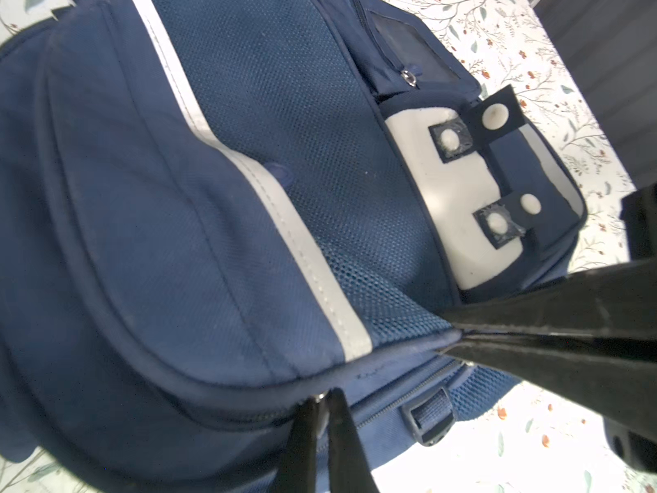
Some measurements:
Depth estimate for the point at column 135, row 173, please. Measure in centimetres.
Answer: Estimated at 9.1 cm.
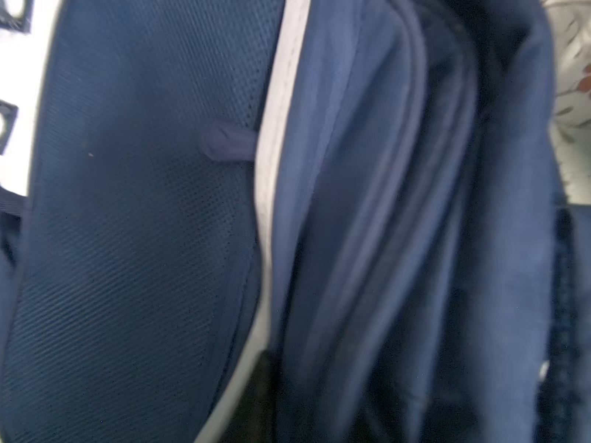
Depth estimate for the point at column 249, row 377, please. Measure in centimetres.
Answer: Estimated at 7.2 cm.
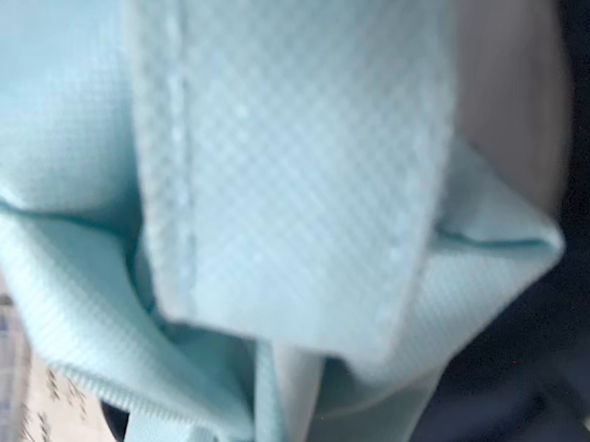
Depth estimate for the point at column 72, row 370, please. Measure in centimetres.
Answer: Estimated at 6.8 cm.
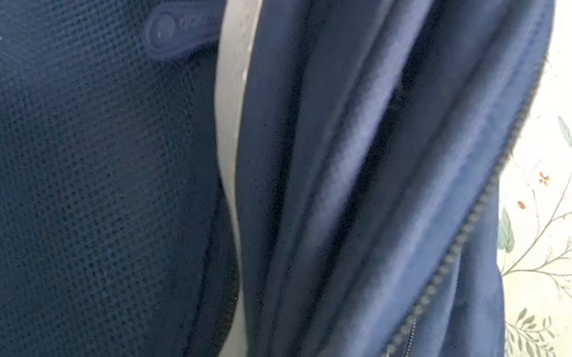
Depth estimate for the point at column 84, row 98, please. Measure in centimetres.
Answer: Estimated at 11.7 cm.
